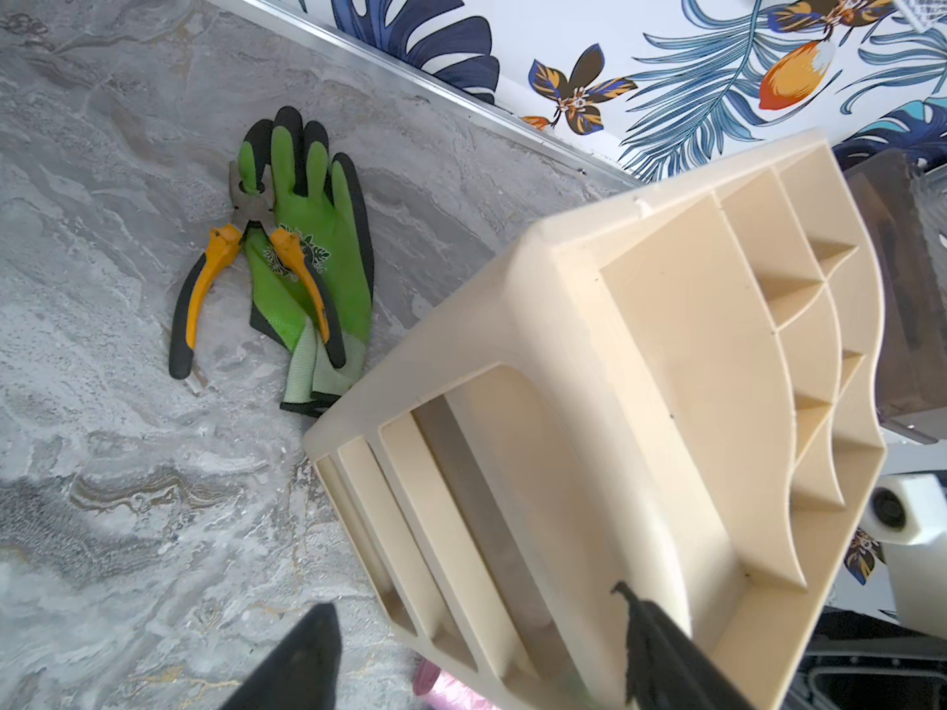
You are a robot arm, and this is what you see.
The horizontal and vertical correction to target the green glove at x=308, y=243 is 142mm left and 17mm up.
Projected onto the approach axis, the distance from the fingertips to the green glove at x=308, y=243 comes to 297mm.
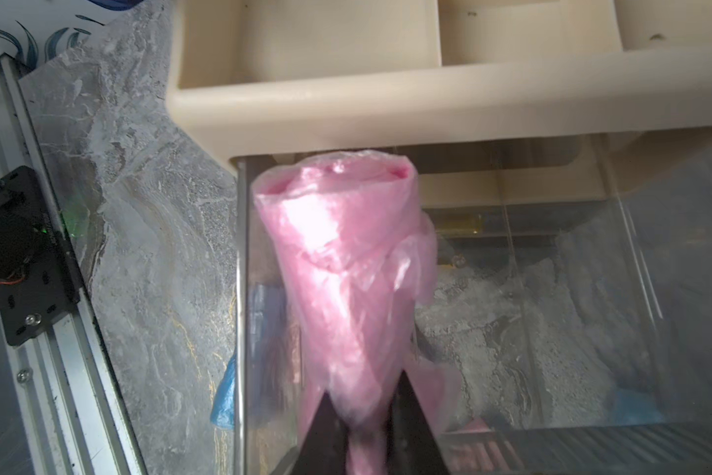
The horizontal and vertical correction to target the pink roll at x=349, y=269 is 6mm left and 41mm up.
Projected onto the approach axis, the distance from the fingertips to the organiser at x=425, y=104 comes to 43mm.
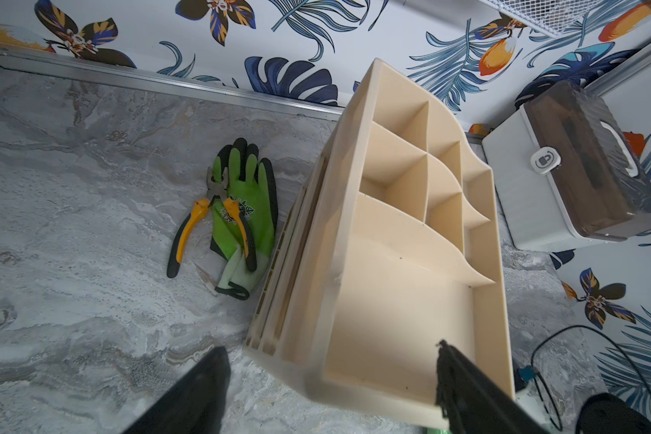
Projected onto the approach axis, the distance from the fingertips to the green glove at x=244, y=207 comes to 296mm.
